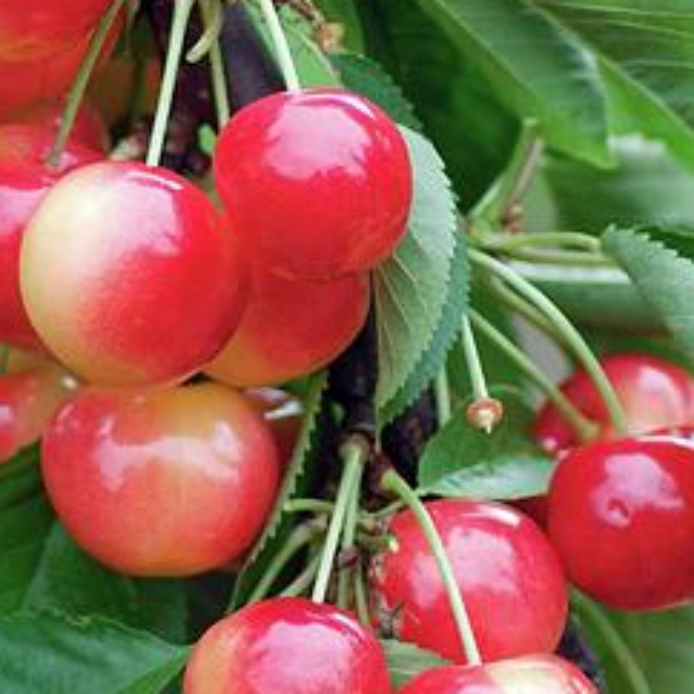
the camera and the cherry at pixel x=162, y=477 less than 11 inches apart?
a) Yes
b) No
b
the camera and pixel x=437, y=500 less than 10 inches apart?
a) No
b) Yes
a
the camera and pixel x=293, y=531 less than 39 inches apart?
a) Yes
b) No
a
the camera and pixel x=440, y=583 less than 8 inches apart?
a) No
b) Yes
a
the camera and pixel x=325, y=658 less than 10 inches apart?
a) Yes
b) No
b
